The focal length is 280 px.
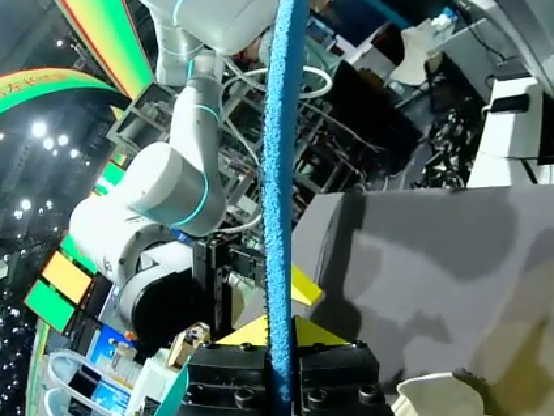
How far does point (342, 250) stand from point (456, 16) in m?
1.054

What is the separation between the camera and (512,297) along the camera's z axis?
7.92 inches

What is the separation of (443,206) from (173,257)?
394mm

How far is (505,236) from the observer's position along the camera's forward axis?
25.1cm

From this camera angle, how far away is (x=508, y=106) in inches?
22.52

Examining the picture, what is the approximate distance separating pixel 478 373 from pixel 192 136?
20.09 inches

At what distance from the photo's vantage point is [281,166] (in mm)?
74

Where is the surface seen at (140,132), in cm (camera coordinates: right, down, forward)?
(-112.7, -61.9, 202.6)

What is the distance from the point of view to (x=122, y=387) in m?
4.314

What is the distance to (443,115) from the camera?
5.440 feet

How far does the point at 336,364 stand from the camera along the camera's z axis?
7.3cm

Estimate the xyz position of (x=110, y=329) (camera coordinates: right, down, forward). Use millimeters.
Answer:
(-4240, 2965, 5556)

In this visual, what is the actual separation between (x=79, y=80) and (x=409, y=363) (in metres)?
5.745

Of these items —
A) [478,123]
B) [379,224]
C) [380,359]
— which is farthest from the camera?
[478,123]

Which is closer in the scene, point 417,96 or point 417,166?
point 417,166

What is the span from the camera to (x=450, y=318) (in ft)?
0.870

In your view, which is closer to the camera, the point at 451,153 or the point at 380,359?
the point at 380,359

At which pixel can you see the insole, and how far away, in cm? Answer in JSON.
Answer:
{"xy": [278, 152], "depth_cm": 7.3}
